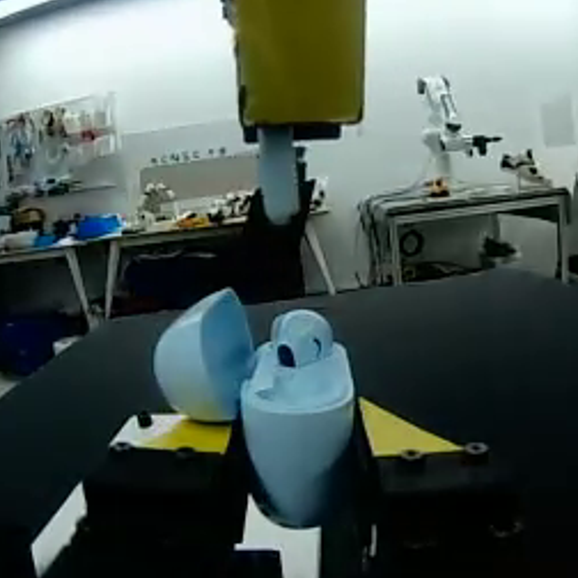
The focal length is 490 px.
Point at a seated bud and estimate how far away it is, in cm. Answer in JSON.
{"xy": [301, 329], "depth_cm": 11.0}
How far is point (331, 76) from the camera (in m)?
0.073
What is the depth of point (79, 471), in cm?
28.9
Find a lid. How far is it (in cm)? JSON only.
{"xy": [207, 354], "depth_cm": 10.2}
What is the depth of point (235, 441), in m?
0.097
